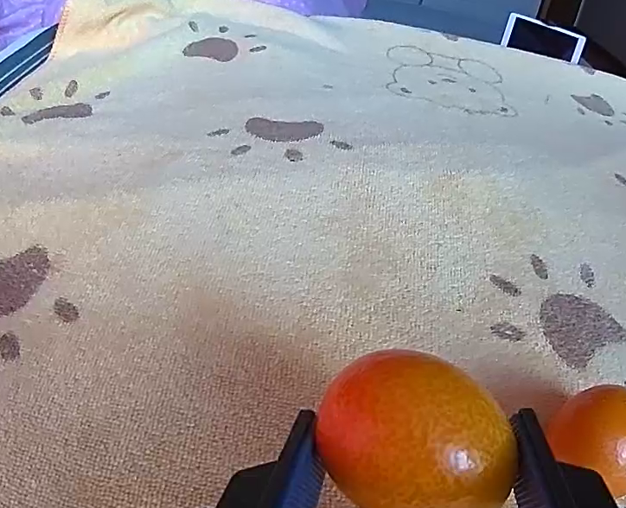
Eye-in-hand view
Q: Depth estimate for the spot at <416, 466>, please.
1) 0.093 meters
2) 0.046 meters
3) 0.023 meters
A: 1) 0.093 meters
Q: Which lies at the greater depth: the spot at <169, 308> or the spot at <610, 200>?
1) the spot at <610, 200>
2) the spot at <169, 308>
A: 1) the spot at <610, 200>
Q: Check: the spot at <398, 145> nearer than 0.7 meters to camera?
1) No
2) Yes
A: 2) Yes
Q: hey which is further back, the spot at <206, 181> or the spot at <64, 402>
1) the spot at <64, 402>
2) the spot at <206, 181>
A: 2) the spot at <206, 181>
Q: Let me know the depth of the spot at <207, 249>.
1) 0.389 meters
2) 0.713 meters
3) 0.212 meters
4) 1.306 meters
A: 3) 0.212 meters
